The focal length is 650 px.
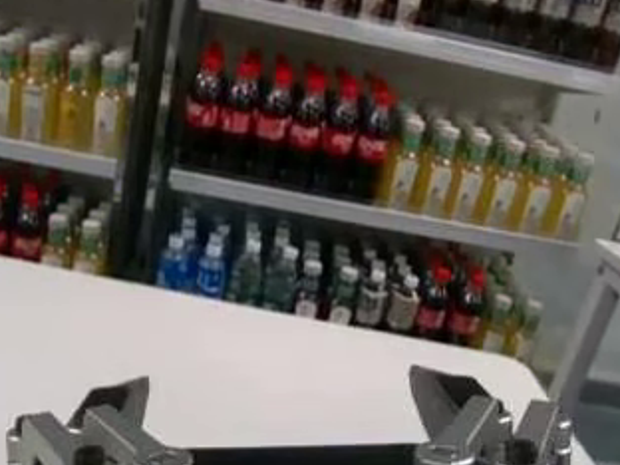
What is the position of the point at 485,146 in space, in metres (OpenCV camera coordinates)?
(0.359, -0.177, 1.367)

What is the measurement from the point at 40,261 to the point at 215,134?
1.541 feet

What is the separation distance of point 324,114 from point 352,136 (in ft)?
0.240

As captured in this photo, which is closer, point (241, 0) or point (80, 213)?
point (241, 0)

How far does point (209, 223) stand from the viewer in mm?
1535

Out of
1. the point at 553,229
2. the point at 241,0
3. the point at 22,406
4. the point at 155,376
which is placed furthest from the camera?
the point at 553,229

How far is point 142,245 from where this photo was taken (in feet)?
4.284

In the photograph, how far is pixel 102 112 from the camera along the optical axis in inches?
50.96

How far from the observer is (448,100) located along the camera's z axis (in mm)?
1672

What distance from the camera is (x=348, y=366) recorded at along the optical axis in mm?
592

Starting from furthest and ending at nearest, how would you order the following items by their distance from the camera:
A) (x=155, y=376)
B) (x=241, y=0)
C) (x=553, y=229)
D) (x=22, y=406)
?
1. (x=553, y=229)
2. (x=241, y=0)
3. (x=155, y=376)
4. (x=22, y=406)

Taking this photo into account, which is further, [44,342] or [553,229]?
[553,229]

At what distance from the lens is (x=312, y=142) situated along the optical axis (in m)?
1.348

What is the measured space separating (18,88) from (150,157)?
1.019 ft

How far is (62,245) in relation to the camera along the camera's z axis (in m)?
1.364

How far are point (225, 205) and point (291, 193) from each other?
280 millimetres

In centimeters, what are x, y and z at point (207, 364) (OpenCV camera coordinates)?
(-8.6, 11.1, 53.9)

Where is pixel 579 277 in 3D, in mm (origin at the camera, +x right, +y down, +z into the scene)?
(576, 97, 1436)

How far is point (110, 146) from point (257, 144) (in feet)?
0.989

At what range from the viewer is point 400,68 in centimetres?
162.4

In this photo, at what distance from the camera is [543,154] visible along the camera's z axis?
139.1cm

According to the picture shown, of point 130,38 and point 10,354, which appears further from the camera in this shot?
point 130,38

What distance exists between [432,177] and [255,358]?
0.896 meters
